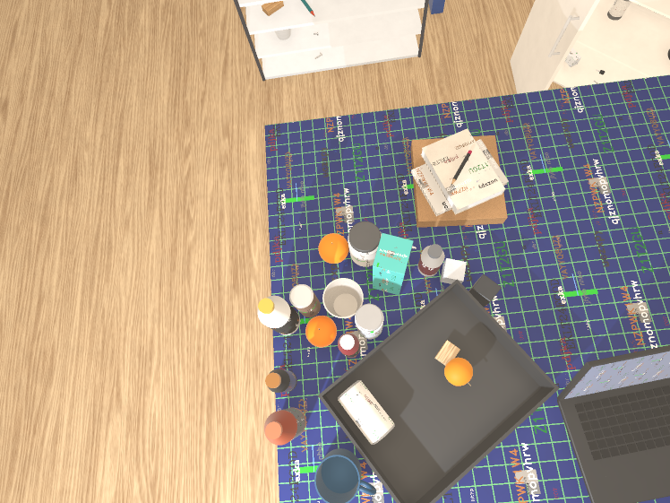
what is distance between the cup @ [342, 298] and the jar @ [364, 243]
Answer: about 164 millimeters
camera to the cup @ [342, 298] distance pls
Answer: about 1021 millimeters
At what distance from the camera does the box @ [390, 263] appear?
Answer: about 837 millimeters
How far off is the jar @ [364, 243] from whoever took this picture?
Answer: about 935 millimeters
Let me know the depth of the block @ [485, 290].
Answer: about 932 millimeters
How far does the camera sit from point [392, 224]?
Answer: about 1072 millimeters
